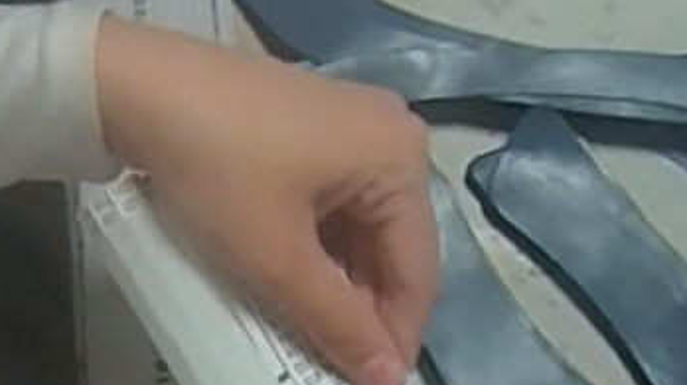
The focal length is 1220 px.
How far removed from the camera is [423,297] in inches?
13.45

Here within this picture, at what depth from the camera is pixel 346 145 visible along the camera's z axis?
1.062ft

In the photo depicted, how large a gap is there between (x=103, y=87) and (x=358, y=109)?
0.224 ft

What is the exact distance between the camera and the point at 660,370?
46.1 cm

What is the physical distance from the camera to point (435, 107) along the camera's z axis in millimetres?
478

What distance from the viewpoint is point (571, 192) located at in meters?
0.469

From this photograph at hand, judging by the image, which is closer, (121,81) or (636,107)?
(121,81)

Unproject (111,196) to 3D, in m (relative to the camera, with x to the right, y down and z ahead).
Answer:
(-0.064, 0.001, 0.330)

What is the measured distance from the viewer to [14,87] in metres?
0.311

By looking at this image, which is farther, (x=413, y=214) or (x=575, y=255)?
(x=575, y=255)

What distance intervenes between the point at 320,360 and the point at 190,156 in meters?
0.072

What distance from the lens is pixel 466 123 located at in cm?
48.5

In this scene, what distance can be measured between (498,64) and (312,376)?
0.178m

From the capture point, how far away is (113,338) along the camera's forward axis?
0.460m

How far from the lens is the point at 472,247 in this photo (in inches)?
18.43

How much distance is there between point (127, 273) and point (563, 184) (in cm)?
19.9

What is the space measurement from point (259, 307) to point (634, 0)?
0.252 metres

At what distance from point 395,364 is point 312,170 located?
0.202 ft

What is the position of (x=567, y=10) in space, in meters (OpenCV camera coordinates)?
(0.091, -0.074, 0.510)

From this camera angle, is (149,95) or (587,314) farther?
(587,314)

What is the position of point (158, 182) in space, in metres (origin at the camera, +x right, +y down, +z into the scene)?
(-0.048, -0.003, 0.315)
